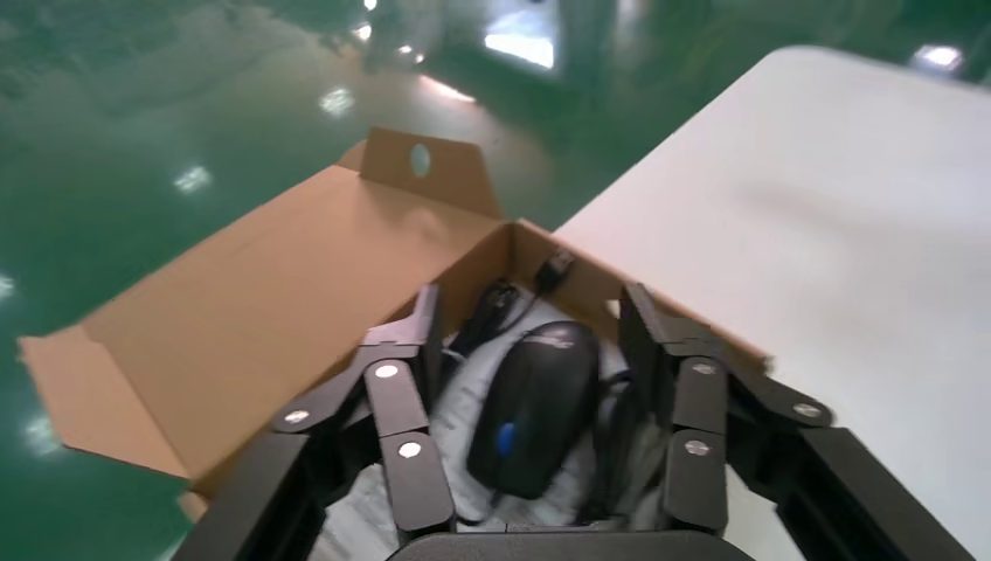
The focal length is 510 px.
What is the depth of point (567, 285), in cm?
33.5
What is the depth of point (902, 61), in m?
0.529
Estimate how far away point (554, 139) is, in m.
0.506
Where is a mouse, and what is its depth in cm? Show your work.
Location: (531, 403)
Endpoints: (503, 492), (576, 322)
Apparent size = sqrt((576 - 503)**2 + (492 - 322)**2) = 185 px
Real size ~ 10.1 cm
Depth = focal length * real size / apparent size = 510 * 10.1 / 185 = 27.8 cm
